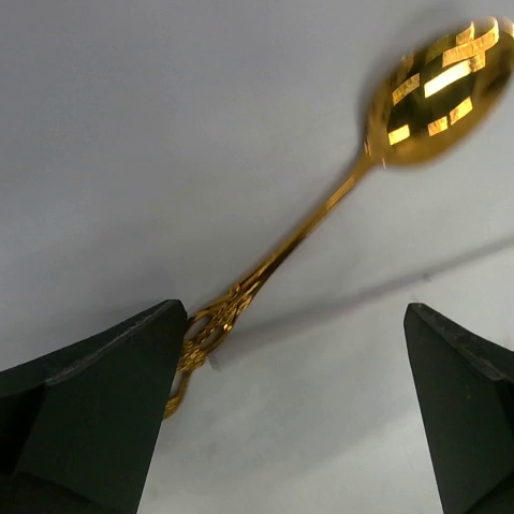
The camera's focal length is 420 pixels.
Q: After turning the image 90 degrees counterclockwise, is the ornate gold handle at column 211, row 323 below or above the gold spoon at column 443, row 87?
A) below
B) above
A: A)
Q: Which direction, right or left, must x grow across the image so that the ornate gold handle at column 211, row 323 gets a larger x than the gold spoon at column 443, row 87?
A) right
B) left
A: B)
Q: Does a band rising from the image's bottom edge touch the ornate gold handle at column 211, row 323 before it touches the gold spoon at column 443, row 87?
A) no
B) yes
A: B)
